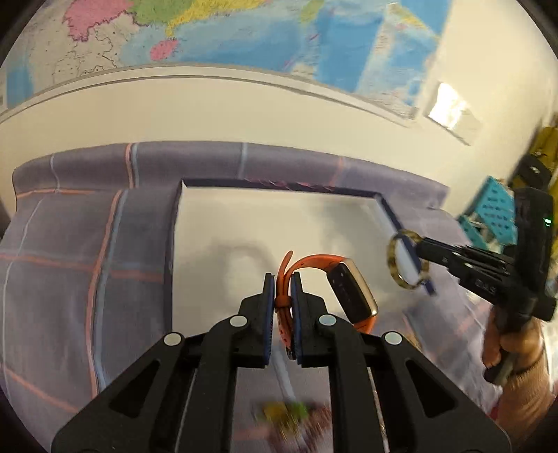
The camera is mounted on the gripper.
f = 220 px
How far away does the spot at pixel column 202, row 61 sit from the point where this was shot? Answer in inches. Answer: 7.7 in
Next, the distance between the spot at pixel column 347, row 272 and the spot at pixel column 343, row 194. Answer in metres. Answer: 0.193 m
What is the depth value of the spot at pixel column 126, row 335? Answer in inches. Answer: 5.1 in
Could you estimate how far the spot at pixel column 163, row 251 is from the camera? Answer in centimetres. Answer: 19.5 cm
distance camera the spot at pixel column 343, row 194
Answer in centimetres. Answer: 30.4 cm
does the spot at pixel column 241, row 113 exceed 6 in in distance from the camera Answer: yes
